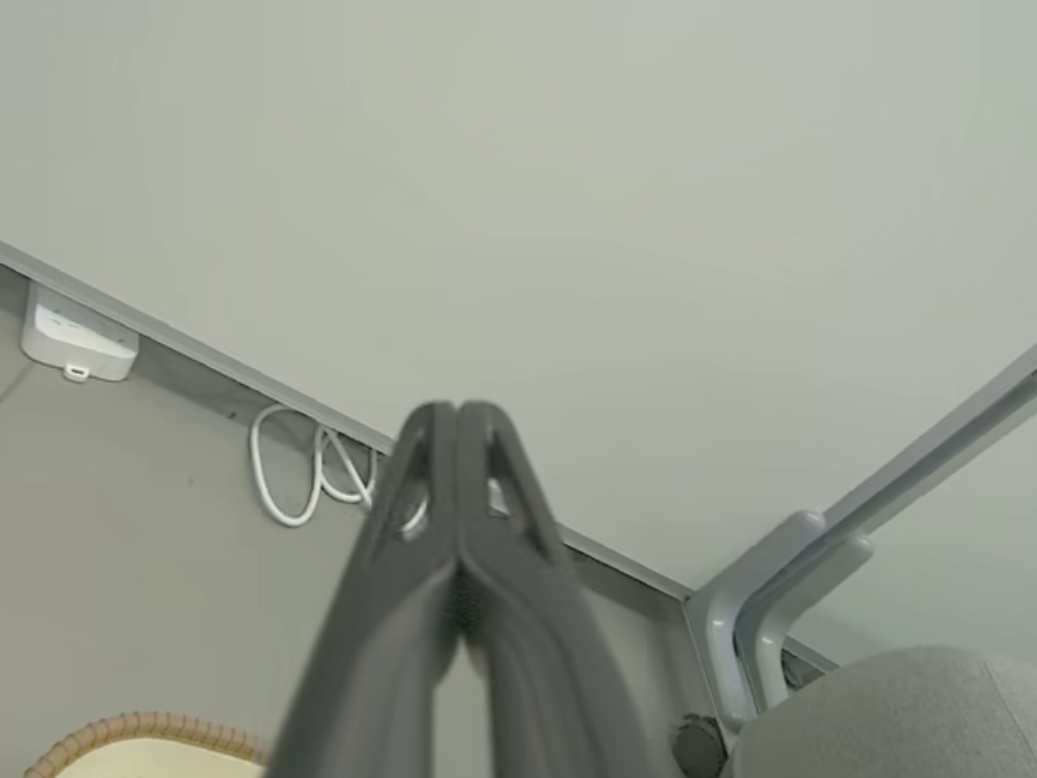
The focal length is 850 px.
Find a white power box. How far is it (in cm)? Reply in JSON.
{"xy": [73, 339], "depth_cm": 73.5}
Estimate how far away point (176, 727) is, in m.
0.41
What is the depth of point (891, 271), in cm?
71.4
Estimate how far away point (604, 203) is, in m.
0.68
